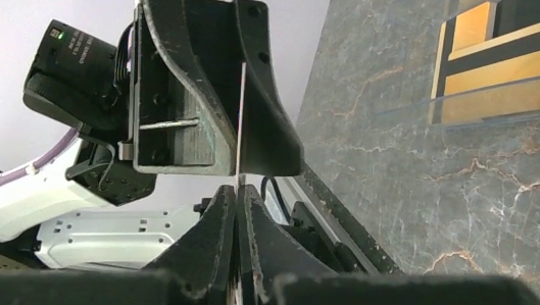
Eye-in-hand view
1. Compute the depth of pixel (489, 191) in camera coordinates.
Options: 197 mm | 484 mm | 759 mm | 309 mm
309 mm
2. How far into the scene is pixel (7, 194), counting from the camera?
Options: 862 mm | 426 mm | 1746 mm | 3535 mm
426 mm
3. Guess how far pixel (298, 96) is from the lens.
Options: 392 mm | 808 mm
808 mm
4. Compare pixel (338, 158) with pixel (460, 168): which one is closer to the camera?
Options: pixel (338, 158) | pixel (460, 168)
pixel (460, 168)
